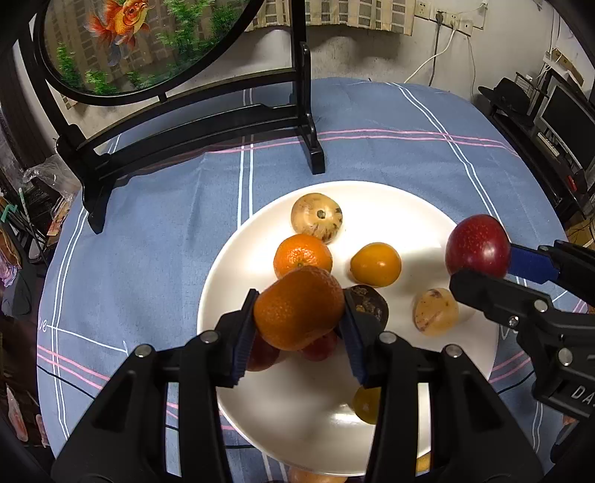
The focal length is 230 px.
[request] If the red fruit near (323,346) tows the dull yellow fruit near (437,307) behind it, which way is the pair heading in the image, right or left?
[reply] Left
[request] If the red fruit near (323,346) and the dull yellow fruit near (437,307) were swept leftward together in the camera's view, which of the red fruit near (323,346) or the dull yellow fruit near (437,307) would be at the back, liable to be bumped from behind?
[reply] The dull yellow fruit
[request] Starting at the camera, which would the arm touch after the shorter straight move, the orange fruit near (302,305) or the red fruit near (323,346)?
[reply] The orange fruit
